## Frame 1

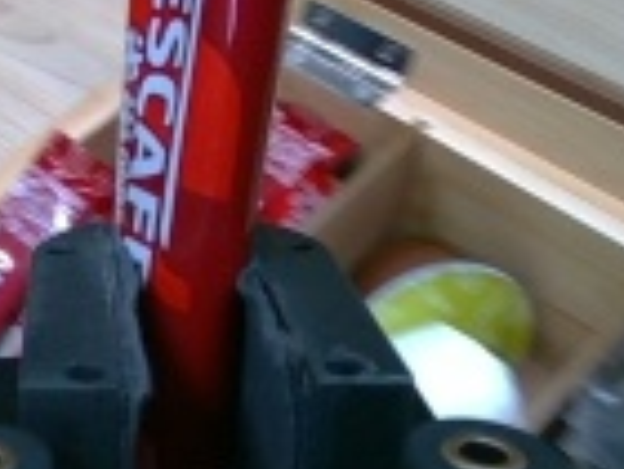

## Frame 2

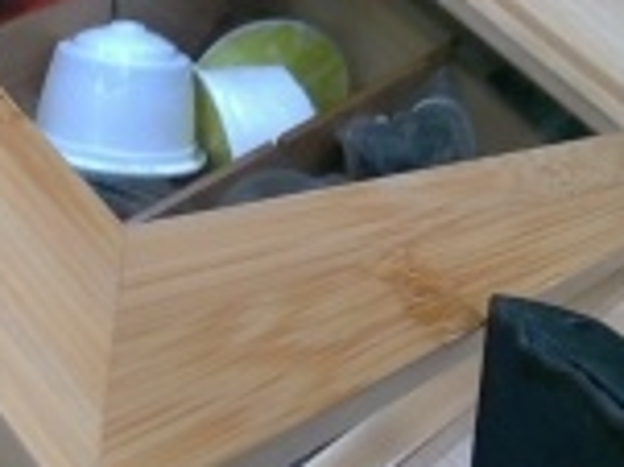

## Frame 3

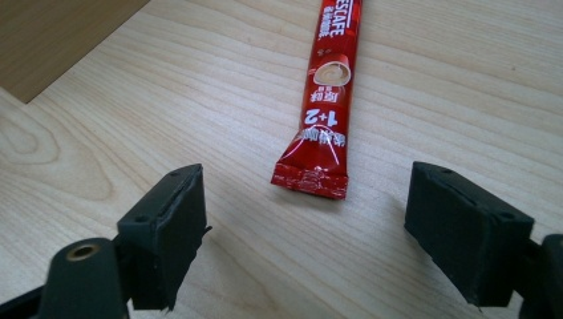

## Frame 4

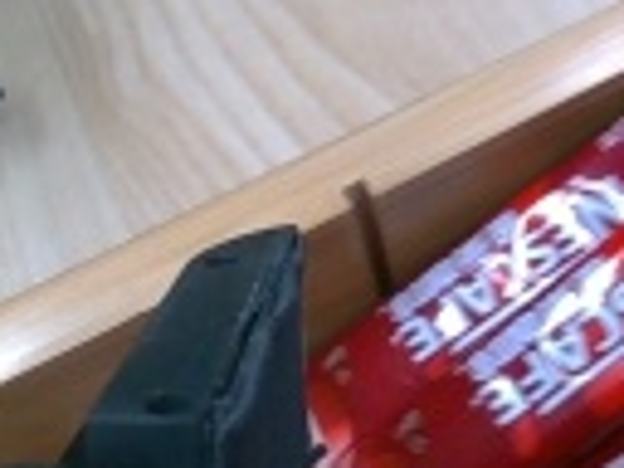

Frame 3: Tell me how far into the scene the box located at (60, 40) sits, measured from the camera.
14.8cm
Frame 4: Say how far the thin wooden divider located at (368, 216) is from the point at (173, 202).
10.3cm
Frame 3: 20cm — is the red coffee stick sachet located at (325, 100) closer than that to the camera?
Yep
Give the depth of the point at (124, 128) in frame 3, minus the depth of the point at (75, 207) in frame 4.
-11.2cm
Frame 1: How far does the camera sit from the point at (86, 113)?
27.5cm
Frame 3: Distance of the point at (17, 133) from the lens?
13.9cm
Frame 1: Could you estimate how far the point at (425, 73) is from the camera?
28.0cm
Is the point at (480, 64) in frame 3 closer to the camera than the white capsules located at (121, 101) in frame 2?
Yep
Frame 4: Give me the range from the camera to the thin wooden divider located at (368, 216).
14.8cm
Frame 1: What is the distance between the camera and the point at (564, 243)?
26.3cm
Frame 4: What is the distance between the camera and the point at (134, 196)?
24.6cm
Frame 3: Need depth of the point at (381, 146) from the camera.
11.9cm
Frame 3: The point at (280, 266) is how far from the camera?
10.0cm
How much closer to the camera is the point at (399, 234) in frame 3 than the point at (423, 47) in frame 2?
17.1cm
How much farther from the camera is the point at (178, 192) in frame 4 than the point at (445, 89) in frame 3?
11.5cm
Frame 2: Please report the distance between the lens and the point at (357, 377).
9.4cm
